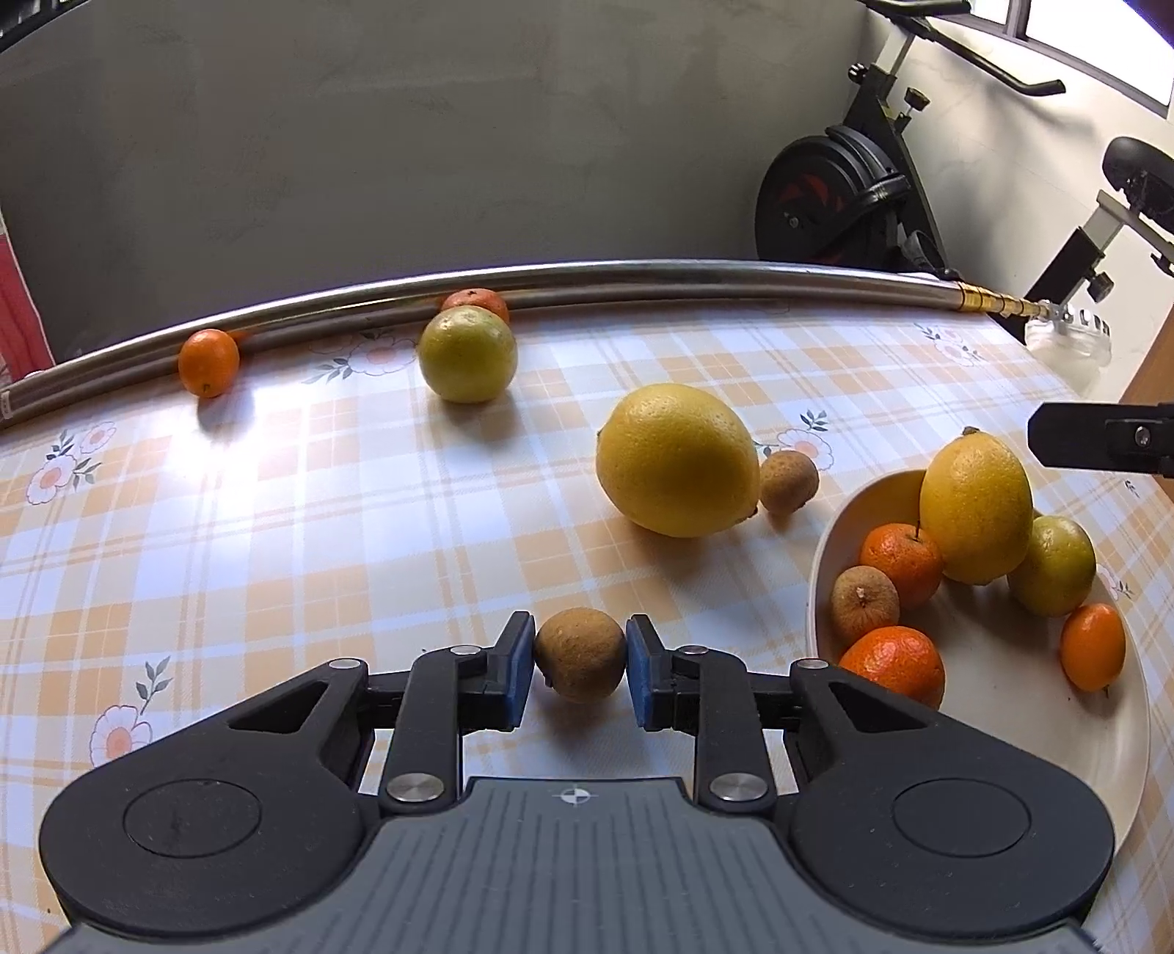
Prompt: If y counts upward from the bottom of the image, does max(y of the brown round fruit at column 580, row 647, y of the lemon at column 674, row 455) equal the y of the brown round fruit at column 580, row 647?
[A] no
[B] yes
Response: [A] no

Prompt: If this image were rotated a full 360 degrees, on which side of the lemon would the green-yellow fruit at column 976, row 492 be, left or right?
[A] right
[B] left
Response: [A] right

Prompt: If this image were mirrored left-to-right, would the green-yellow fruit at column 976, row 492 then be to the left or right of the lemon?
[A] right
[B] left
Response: [B] left

